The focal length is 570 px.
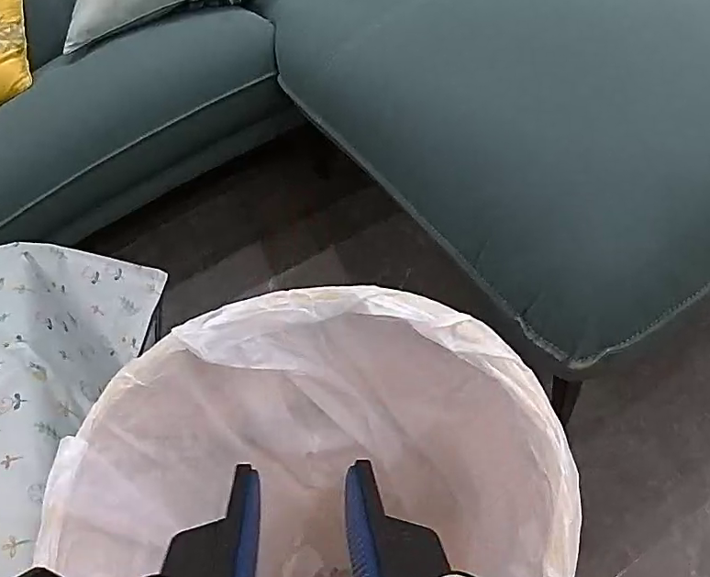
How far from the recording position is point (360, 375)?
32.1cm

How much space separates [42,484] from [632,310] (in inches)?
17.44

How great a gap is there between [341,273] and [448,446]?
2.209 feet

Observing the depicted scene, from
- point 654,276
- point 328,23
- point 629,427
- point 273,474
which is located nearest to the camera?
point 273,474

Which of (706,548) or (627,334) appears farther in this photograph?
(706,548)

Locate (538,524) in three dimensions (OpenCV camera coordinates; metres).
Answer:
(0.082, 0.099, 0.222)

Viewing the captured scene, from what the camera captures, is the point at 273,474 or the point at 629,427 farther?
the point at 629,427

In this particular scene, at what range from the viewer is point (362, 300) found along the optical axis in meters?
0.291

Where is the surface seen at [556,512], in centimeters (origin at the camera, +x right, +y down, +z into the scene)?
(7.9, 8.3, 19.6)

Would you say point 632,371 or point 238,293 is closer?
point 632,371

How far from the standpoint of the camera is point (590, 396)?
729 millimetres

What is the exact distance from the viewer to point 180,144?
36.46 inches

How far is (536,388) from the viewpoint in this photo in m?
0.234

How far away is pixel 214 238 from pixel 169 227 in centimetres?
13.0

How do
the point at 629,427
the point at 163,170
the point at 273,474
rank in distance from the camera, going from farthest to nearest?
the point at 163,170 > the point at 629,427 > the point at 273,474

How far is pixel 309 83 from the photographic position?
784mm

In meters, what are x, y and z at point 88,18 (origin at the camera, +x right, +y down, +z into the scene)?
(-0.508, -0.550, 0.950)

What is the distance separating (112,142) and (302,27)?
1.188 ft

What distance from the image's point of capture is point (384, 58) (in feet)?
2.149

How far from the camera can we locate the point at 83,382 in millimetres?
420

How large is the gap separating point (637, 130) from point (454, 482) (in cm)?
36.0

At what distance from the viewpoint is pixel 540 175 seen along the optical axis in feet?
1.523

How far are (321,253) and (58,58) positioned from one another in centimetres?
73.6
